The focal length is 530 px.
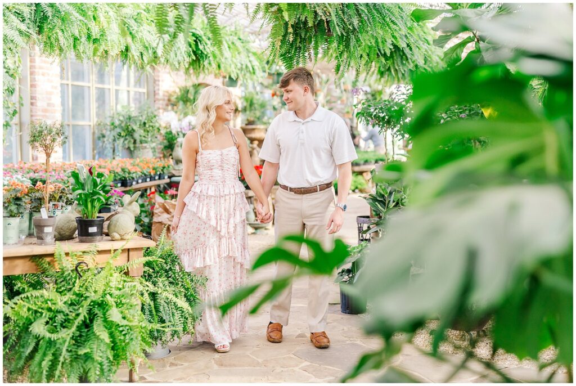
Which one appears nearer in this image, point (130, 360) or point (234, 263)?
point (130, 360)

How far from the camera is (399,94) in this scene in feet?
15.1

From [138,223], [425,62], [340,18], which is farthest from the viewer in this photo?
[138,223]

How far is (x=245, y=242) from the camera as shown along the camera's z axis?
3367 millimetres

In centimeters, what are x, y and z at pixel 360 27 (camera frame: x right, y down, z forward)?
(33, -74, 235)

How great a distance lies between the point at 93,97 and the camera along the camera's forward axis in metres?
8.52

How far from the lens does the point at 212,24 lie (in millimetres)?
1131

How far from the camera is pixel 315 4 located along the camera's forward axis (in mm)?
2027

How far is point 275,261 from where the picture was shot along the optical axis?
0.43 meters

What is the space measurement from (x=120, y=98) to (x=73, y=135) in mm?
1229

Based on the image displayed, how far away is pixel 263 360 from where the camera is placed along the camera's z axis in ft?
10.0

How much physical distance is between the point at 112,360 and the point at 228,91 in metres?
1.75

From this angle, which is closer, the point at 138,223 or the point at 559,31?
the point at 559,31

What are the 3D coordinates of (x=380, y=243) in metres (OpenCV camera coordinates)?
(0.06, 0.03, 0.34)

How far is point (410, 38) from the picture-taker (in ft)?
11.0

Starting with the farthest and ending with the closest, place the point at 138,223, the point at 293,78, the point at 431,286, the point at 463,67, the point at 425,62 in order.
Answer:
1. the point at 138,223
2. the point at 425,62
3. the point at 293,78
4. the point at 463,67
5. the point at 431,286

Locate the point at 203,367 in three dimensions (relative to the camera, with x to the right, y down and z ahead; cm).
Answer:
(-48, 98, 295)

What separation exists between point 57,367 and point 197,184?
1.44 metres

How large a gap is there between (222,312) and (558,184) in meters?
0.28

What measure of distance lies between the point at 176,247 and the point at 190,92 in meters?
6.77

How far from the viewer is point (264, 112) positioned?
38.9 ft

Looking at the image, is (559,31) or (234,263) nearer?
(559,31)

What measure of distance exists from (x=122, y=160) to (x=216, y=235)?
4500 mm
